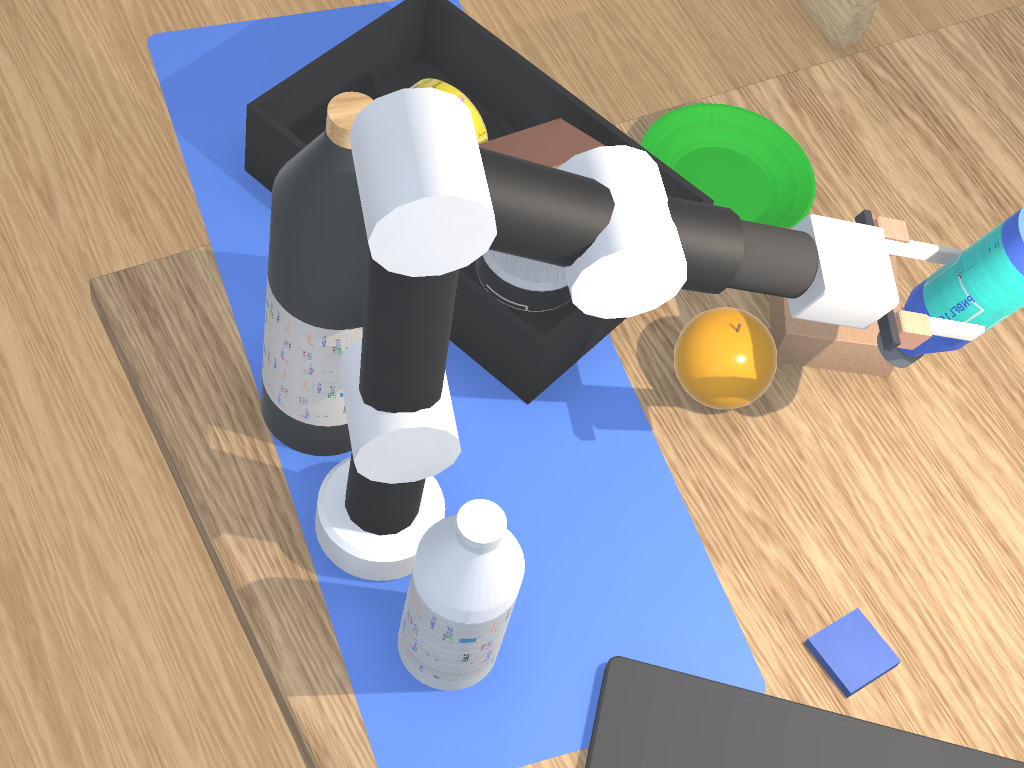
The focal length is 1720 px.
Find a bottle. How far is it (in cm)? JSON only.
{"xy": [460, 597], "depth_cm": 103.7}
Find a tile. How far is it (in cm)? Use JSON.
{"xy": [852, 652], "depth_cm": 119.0}
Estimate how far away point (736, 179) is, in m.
1.42
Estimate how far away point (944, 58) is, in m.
1.55
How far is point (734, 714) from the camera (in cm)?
114.6
